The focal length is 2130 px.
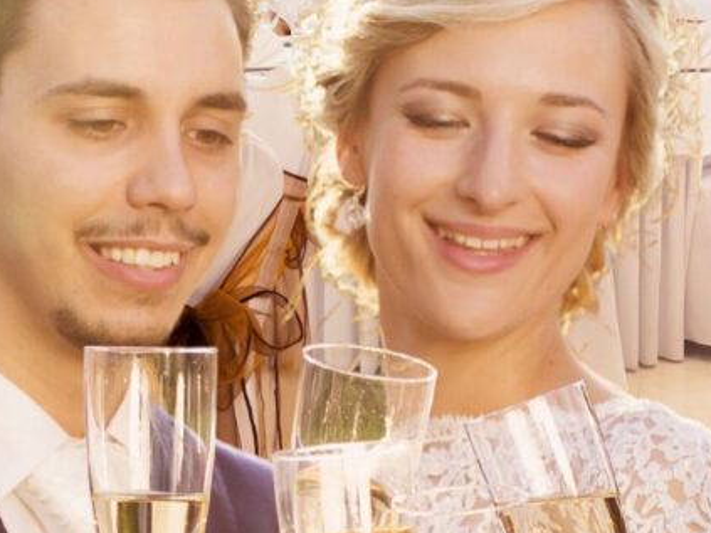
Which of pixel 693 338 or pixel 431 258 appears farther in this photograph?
pixel 693 338

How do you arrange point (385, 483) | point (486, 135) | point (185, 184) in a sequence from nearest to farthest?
point (385, 483) < point (185, 184) < point (486, 135)

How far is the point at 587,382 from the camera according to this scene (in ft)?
7.33

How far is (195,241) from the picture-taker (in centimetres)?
168

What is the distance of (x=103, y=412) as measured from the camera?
1.32 meters

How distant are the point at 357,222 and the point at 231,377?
82cm

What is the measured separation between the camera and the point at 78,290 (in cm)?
170

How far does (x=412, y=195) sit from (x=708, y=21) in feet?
19.5

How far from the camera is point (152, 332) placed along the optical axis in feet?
5.59

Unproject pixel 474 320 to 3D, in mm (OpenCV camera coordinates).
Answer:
(116, 53, 2085)

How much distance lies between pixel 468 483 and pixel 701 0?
6362 mm

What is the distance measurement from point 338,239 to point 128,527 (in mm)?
1066

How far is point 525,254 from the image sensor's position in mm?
2084

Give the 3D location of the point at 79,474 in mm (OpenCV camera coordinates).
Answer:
(-224, 170, 1724)

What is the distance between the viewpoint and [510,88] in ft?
6.79

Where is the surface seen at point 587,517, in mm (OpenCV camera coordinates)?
(156, 168, 1435)

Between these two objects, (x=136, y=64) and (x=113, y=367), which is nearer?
(x=113, y=367)

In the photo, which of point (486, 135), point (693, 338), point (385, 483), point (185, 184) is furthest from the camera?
point (693, 338)

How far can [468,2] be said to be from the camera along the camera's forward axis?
2073mm

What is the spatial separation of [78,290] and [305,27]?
769 mm

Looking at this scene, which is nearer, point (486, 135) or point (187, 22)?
point (187, 22)

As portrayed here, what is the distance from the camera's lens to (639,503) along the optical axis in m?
2.09

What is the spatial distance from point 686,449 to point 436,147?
39cm
